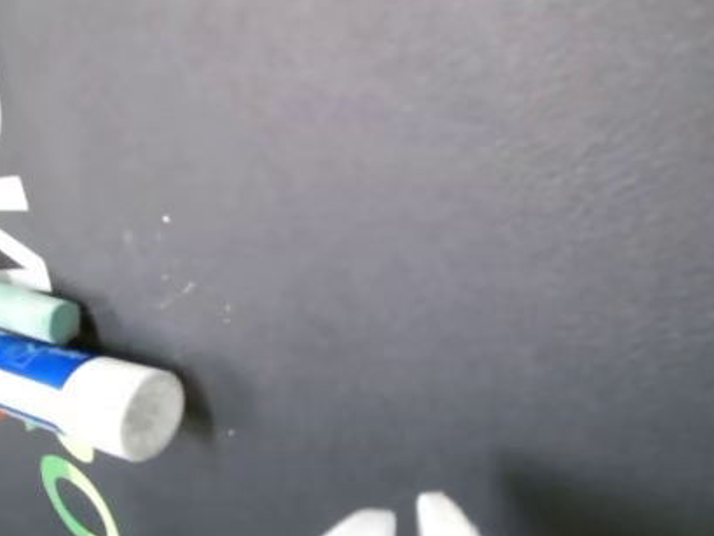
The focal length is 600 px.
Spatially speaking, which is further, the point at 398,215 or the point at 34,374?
the point at 34,374

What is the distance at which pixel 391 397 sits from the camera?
10.0 cm

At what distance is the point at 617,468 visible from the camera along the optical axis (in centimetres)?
8.1

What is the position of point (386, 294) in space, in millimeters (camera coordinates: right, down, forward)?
(5, 4, 92)

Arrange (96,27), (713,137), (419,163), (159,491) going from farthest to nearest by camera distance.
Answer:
(159,491)
(96,27)
(419,163)
(713,137)

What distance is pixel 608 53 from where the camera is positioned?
0.062 meters

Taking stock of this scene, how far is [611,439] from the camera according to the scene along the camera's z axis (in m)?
0.080

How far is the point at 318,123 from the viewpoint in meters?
0.086

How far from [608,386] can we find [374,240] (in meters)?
0.037

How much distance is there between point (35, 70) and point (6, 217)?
46 mm

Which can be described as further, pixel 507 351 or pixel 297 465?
pixel 297 465

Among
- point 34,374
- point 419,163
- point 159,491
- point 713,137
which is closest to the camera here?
point 713,137

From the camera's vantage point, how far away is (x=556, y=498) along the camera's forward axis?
89mm

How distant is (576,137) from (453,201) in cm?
1.8

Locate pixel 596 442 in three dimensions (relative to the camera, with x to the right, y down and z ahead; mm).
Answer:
(32, 23, 82)

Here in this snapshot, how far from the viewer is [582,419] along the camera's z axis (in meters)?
0.081

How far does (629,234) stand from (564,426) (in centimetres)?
3.0

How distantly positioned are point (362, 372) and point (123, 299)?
6.2cm

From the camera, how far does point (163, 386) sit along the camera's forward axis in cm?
12.9

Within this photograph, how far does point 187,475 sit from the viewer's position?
0.490 ft

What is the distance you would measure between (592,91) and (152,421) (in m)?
0.106

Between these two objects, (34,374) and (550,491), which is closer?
(550,491)

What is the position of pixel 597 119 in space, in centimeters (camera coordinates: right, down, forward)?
(2.6, -1.6, 6.5)
